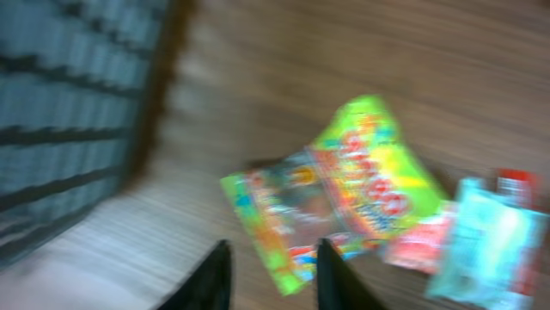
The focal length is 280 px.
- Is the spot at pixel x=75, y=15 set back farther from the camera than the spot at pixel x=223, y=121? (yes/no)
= no
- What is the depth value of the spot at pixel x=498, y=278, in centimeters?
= 26.5
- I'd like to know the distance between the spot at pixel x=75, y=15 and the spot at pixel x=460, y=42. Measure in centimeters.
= 33.6
